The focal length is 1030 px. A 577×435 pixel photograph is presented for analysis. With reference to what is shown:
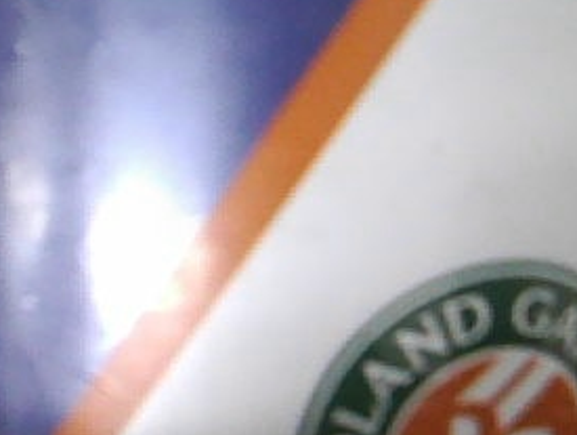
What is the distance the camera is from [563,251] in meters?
0.083

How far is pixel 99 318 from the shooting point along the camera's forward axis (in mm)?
77

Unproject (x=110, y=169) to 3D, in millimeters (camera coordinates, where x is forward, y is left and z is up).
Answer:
(75, 13, 4)

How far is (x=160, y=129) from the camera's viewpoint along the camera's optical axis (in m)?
0.075

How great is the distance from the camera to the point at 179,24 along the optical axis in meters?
0.073

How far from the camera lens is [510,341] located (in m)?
0.082

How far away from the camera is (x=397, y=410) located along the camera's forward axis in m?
0.081

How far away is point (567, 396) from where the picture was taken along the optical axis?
0.281 ft

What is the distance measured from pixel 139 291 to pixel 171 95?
0.015 m

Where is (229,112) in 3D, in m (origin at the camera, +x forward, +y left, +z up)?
(0.074, 0.004, 0.008)

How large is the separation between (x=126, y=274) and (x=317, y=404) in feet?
0.057

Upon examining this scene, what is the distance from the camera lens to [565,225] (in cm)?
8.2

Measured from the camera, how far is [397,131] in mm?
75

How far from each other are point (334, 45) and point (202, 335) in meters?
0.024

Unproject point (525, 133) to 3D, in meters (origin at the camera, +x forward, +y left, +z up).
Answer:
(0.079, -0.018, 0.006)

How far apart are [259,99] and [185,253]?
0.042ft
